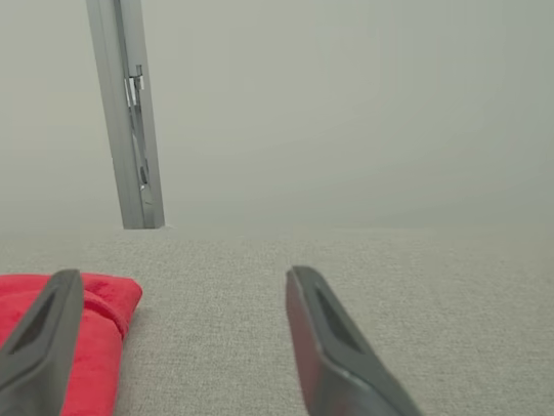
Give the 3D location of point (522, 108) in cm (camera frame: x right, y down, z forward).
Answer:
(31.2, -12.8, 72.9)

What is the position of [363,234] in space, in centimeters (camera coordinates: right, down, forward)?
(7.9, 2.5, 50.1)

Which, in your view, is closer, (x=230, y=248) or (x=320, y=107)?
(x=230, y=248)

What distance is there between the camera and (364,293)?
0.38 meters

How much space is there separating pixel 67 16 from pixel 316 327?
74.0cm

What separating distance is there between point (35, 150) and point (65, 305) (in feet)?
2.50

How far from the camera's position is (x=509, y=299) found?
0.38 metres

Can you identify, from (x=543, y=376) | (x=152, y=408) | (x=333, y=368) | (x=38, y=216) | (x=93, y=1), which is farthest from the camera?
(x=38, y=216)

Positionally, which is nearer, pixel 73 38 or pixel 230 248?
pixel 230 248

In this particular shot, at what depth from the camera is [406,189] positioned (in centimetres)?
77.3

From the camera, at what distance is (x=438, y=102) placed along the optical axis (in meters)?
0.73

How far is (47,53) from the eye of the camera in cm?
71.2

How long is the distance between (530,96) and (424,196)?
177mm

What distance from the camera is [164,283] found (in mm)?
394

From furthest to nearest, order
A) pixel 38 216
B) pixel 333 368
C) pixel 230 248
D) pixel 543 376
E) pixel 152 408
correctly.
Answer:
pixel 38 216 → pixel 230 248 → pixel 543 376 → pixel 152 408 → pixel 333 368

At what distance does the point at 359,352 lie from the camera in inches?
3.41

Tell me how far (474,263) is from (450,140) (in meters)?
0.35

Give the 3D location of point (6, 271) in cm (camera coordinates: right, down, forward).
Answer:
(-24.7, 5.7, 42.6)

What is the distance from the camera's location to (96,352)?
263 millimetres

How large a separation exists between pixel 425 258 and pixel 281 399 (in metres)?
0.22

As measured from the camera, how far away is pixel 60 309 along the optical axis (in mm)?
87

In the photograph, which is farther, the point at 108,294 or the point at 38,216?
the point at 38,216

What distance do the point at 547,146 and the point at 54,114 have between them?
0.69 metres
